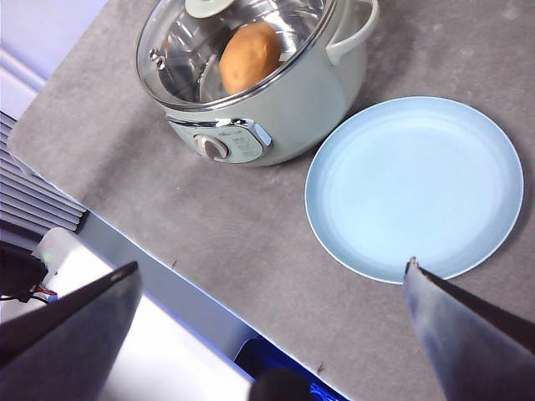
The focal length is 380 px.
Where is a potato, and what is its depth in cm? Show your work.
Position in the image: (252, 54)
Endpoints: (220, 71), (277, 39)
Size in the image = √((277 − 220)² + (71 − 39)²) = 65 px
Actual size ≈ 7.5 cm
Distance from the camera = focal length × actual size / size in the image = 380 × 7.5 / 65 = 43.8 cm
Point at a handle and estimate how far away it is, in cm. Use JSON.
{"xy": [337, 49], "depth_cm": 34.7}
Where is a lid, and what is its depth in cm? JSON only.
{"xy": [180, 46], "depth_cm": 47.2}
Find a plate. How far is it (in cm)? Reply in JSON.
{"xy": [416, 177], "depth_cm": 38.7}
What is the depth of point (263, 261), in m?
0.424
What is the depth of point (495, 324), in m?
0.090
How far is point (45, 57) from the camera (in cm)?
128.2
